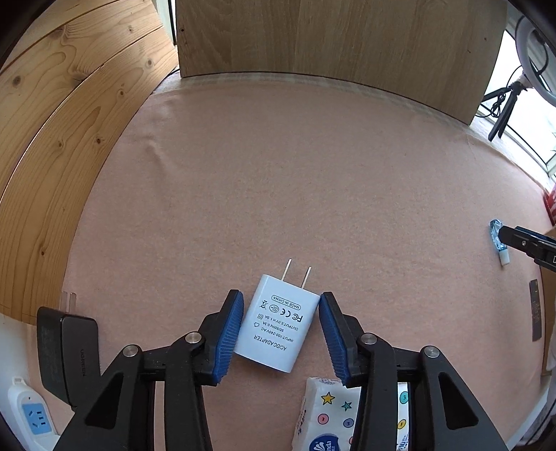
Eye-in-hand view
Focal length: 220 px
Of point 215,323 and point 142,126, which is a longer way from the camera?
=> Point 142,126 is further away.
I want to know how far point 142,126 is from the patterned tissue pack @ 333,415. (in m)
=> Estimated: 0.310 meters.
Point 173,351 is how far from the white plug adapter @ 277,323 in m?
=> I get 0.055 meters.
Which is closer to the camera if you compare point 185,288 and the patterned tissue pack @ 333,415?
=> It's the patterned tissue pack @ 333,415.
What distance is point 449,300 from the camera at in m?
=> Estimated at 0.134 meters.
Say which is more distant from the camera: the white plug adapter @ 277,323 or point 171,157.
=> Point 171,157, by depth.
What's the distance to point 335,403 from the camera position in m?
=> It's 0.080 meters away.
